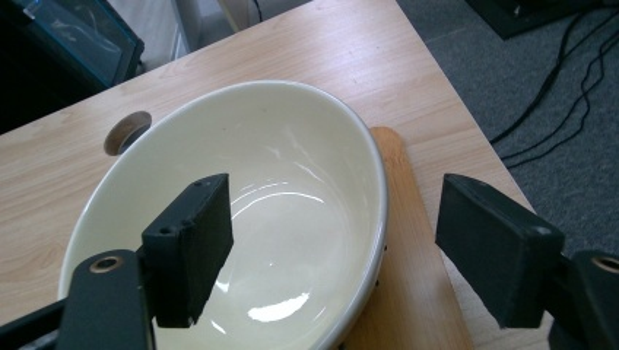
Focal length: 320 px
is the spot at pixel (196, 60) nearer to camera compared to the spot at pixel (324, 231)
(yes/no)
no

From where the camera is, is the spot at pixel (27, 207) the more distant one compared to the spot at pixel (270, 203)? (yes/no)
yes

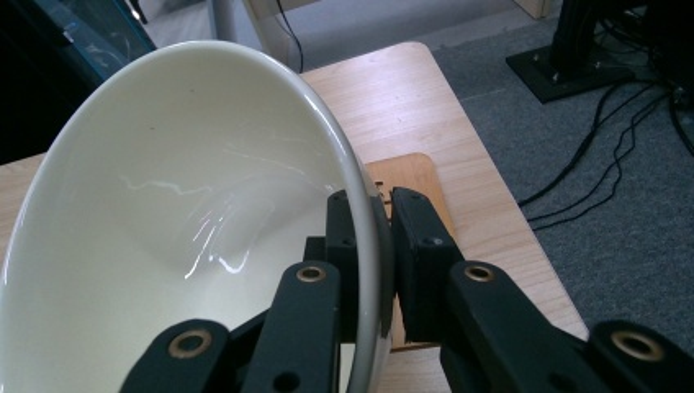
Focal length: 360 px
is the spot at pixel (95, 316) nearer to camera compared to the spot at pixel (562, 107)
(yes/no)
yes

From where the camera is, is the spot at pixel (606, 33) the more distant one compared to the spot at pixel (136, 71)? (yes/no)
yes

